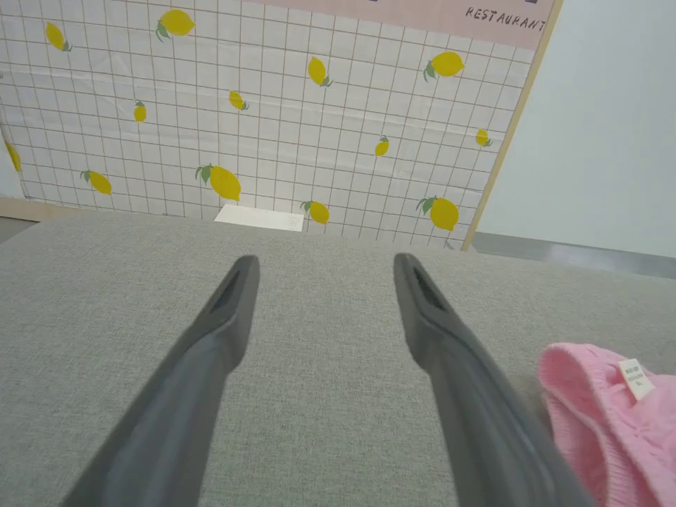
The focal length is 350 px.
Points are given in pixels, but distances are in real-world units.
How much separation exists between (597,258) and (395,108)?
960 millimetres

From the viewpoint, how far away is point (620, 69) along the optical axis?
912 millimetres

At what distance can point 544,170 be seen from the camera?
105.9 centimetres

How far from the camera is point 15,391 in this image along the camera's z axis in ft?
0.620

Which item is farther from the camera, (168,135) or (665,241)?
(665,241)

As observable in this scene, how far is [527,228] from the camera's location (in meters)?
1.168

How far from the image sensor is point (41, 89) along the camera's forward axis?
0.730 m

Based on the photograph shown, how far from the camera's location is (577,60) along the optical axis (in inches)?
35.27

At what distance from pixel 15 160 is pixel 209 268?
3.101 feet

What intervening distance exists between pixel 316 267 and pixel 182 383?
0.282 meters

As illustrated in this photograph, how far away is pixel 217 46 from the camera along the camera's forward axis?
0.704m

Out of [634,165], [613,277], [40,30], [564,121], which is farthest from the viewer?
[634,165]

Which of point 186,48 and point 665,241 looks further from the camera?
point 665,241

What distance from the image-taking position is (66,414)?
18.5 centimetres

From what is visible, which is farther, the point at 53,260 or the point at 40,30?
the point at 40,30

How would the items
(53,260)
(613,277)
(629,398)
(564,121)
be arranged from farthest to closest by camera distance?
1. (564,121)
2. (613,277)
3. (53,260)
4. (629,398)

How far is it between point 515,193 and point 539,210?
11.1 centimetres

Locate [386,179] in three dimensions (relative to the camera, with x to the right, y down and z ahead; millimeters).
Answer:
(122, -193, 882)

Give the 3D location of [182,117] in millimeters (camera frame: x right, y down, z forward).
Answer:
(-374, -330, 782)

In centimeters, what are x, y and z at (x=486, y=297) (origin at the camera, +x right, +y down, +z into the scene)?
(14.7, 4.3, 35.2)

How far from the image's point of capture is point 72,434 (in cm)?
17.6

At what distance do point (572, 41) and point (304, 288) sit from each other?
101.9cm

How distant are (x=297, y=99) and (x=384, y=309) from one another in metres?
0.633
